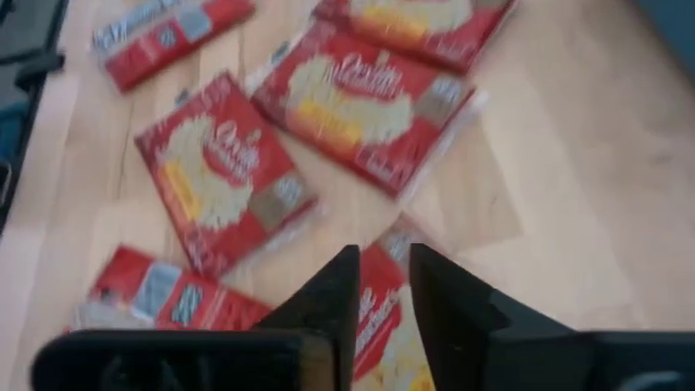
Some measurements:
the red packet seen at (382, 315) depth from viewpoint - 20.3 cm
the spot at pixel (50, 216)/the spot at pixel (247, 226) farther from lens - the spot at pixel (50, 216)
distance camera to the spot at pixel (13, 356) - 25.3 cm
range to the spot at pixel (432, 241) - 23.1 cm
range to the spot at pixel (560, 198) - 22.9 cm
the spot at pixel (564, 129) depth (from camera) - 24.7 cm
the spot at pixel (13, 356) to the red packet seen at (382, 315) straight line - 27.2 cm
